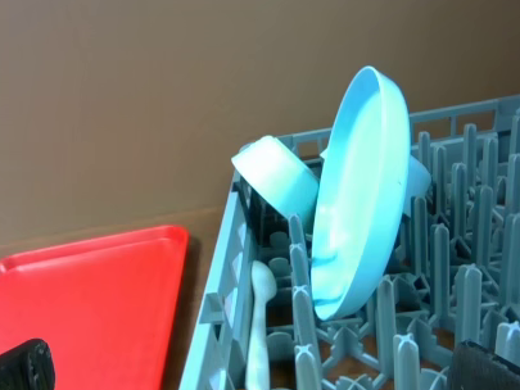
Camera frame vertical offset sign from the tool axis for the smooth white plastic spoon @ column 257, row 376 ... down
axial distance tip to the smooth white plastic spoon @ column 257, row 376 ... 13.9 centimeters
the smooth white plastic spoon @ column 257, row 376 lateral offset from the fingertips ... 0.3 centimeters to the right
